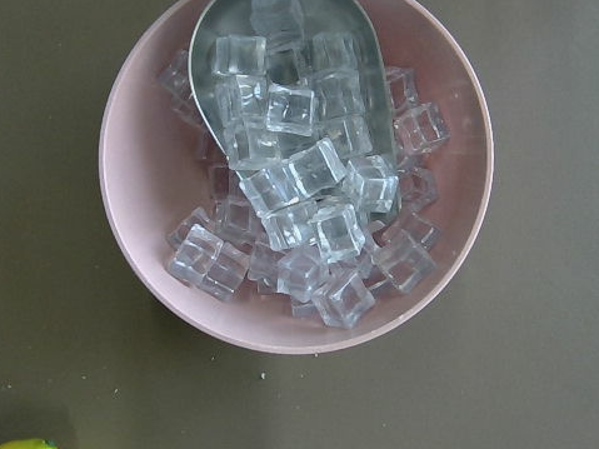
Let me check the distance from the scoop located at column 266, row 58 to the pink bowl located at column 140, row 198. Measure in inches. ~4.1 inches
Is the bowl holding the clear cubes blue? No, the bowl holding the clear cubes is pink.
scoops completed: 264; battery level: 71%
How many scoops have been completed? 264 scoops
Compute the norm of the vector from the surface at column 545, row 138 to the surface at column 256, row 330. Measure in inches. About 9.1 inches apart.
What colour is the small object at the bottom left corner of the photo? Yellow-green
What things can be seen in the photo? A bowl, a scoop, clear cubes, a tabletop and part of a yellow-green object
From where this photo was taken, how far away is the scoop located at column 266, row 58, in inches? About 11.9 inches from the camera.
